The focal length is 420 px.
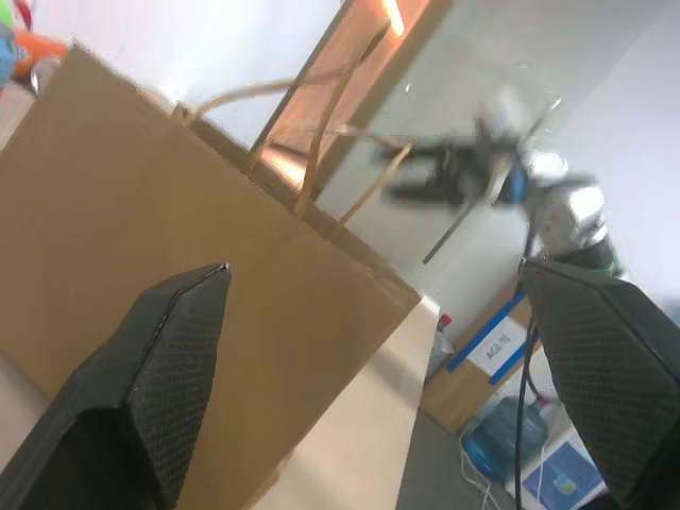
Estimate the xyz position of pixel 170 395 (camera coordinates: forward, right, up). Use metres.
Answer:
(0.066, -0.027, -0.022)

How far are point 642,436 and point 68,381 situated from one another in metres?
0.08

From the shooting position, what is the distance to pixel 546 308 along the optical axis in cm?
9.3

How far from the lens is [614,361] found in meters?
0.07

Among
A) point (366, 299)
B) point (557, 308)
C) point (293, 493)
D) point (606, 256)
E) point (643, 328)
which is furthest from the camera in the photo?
point (606, 256)

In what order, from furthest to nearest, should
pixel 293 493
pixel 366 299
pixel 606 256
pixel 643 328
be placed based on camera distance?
pixel 606 256
pixel 293 493
pixel 366 299
pixel 643 328

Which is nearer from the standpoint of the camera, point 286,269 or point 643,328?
point 643,328

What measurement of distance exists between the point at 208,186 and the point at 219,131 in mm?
60

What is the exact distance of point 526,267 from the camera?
0.336 feet

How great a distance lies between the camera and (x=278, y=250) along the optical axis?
0.586 feet

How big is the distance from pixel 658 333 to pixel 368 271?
4.62 inches

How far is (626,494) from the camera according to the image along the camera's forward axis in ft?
0.21

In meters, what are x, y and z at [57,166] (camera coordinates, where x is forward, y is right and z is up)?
(0.205, -0.140, 0.044)

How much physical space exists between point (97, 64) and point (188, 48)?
2.667 ft

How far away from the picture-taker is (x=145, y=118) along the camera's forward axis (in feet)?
0.65

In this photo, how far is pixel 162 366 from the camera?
0.06 metres

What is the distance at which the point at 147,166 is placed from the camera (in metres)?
0.20

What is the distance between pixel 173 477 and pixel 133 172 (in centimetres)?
16.7

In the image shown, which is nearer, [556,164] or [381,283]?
[381,283]

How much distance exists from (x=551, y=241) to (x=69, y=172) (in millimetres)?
370

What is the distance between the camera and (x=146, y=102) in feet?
0.65

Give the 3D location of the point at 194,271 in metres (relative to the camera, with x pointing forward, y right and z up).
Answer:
(0.089, -0.031, -0.003)

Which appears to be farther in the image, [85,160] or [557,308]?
[85,160]
